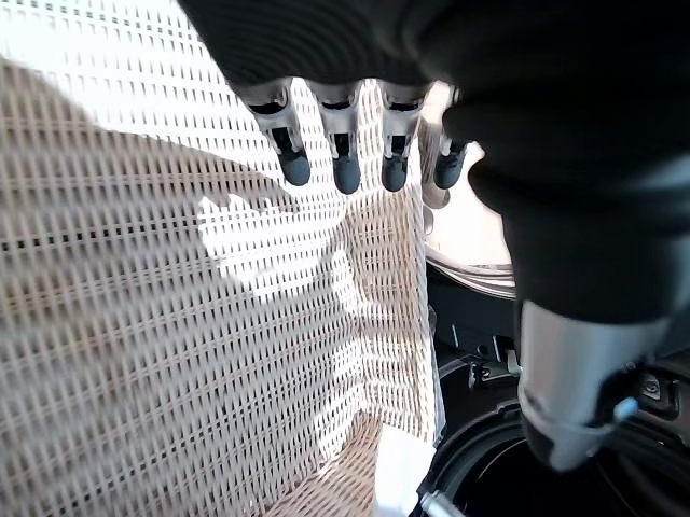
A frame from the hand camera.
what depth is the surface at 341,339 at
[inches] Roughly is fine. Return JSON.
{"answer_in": 12}
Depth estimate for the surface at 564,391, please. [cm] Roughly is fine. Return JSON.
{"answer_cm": 7}
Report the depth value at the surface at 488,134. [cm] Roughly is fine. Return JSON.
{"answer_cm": 6}
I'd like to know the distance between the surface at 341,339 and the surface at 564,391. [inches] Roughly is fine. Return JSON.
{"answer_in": 9}
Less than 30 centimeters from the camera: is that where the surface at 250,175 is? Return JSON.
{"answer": true}
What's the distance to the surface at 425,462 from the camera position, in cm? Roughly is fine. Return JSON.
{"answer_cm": 30}
